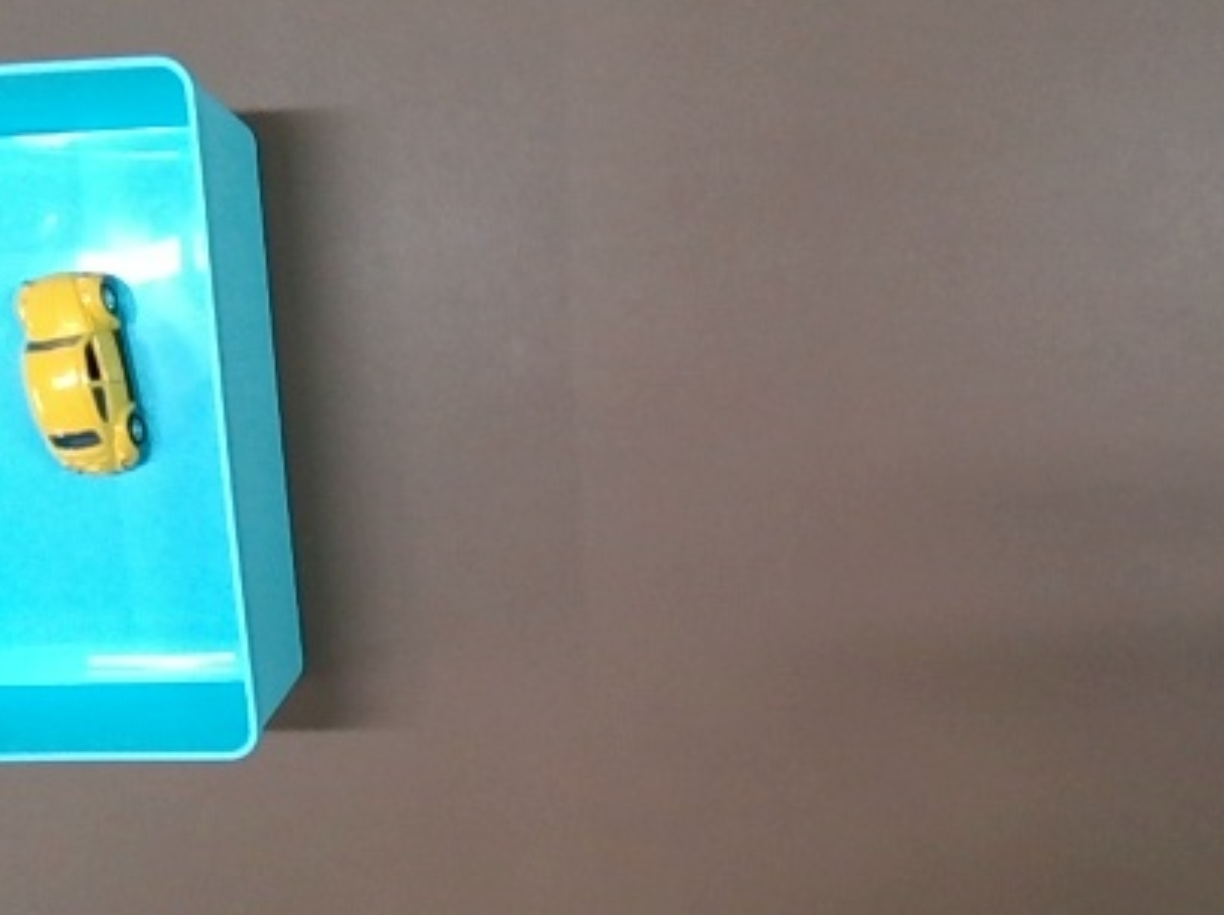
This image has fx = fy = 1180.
### Which side, left or right, should the arm veer to deliberately nudge the yellow beetle car?
Left.

### Is less or more of the yellow beetle car found on the photo's left half than on its right half?
More.

